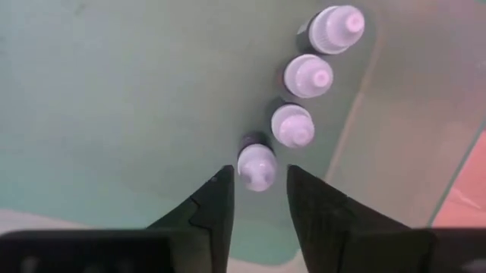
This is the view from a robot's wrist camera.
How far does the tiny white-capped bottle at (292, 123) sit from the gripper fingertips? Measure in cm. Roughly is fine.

approximately 3 centimeters

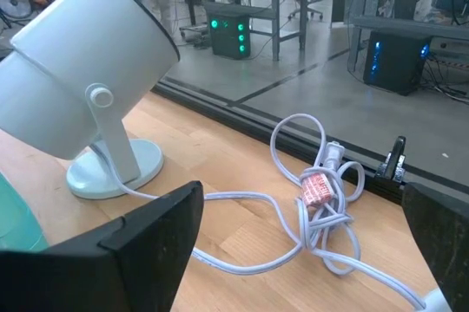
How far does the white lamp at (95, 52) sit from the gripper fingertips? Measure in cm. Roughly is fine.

approximately 23 centimeters

